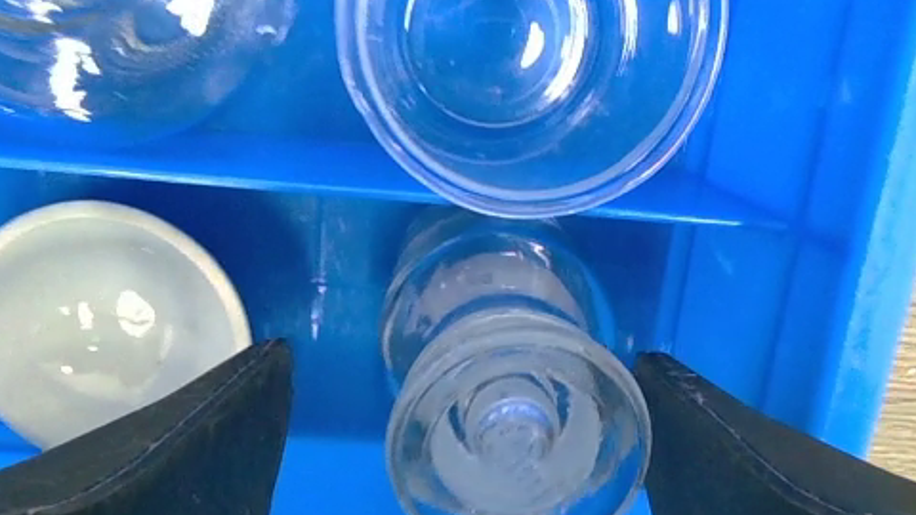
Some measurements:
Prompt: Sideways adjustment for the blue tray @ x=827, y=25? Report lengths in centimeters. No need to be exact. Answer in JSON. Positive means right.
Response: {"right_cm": 6}

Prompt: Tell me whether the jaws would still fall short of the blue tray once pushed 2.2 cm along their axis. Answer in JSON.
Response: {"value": true}

